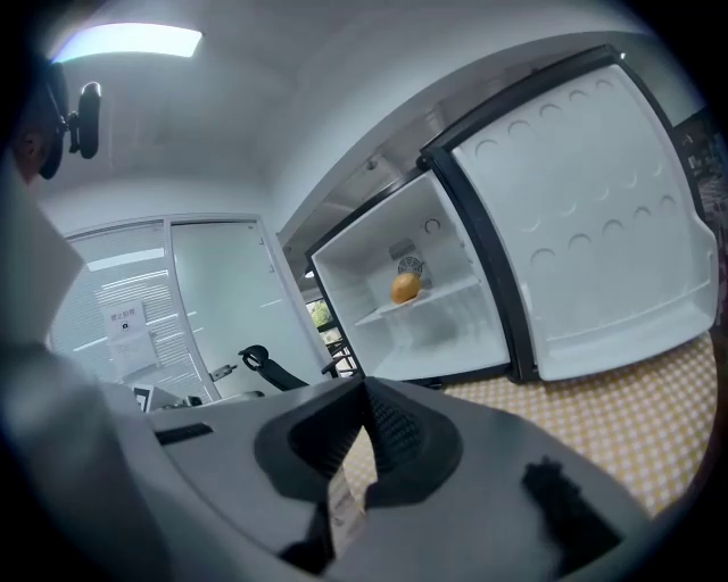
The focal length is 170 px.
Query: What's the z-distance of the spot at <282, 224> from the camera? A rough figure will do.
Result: 6 feet
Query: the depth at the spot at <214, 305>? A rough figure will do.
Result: 4 feet
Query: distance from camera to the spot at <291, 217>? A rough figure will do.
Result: 6 feet
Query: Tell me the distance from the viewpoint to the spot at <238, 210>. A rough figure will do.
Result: 5 feet
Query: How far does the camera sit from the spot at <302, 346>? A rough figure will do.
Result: 6 feet
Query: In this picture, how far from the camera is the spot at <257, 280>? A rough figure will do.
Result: 5 feet
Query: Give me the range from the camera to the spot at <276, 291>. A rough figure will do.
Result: 5 feet
